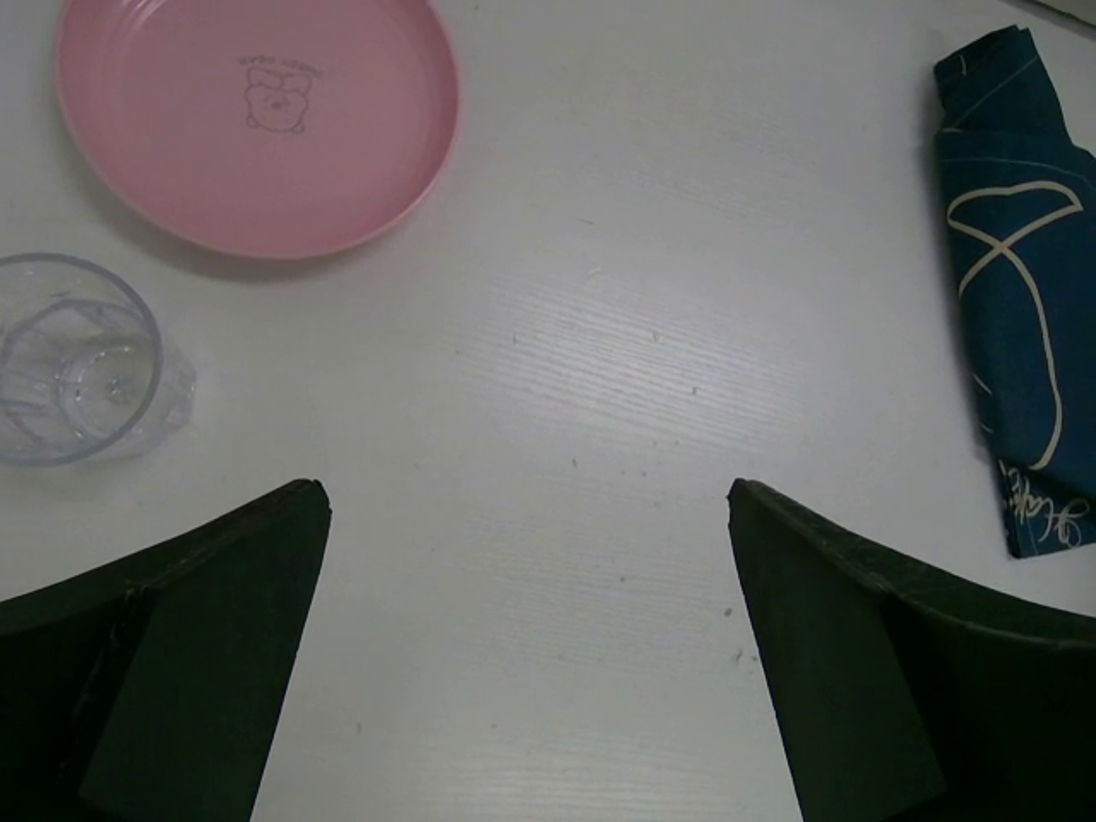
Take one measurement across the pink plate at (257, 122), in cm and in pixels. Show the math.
True span ~ 19.4 cm
Edges: (71, 129), (456, 129)
Span in pixels = 456 - 71 = 385 px
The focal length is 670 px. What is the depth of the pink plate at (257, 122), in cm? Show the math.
Depth = focal length * true span / span in pixels = 670 * 19.4 / 385 = 33.8 cm
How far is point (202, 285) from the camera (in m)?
0.354
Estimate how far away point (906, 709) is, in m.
0.076
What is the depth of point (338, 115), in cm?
37.9
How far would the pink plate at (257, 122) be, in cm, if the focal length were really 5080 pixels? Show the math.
Depth = focal length * true span / span in pixels = 5080 * 19.4 / 385 = 256.0 cm
